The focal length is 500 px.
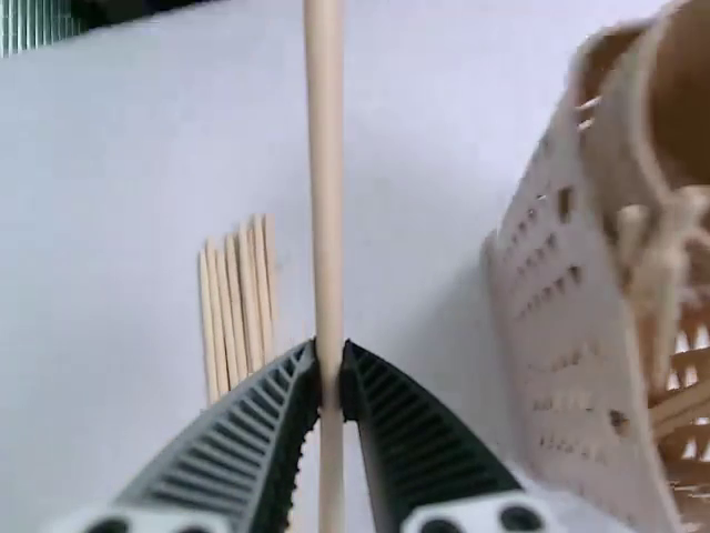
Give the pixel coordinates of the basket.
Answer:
(588, 311)

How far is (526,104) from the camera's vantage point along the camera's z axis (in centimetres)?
31.5

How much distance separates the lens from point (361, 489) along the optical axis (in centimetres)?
27.8

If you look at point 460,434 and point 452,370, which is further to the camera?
point 452,370

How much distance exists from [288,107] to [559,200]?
215 mm

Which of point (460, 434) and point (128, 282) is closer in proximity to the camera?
point (460, 434)

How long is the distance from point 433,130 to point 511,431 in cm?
18.3

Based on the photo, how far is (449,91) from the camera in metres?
0.32

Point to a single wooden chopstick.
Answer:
(325,167)

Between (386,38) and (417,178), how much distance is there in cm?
9.9

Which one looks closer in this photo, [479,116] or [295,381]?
[295,381]

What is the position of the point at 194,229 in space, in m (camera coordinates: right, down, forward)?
(-0.096, -0.021, 0.320)

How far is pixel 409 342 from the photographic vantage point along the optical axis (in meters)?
0.29

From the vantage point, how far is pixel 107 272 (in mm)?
322

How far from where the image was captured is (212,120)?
1.103 ft

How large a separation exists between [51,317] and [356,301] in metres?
0.20

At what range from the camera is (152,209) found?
328 millimetres

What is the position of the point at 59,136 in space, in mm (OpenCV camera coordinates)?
(-199, -88, 352)

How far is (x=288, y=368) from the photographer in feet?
0.40
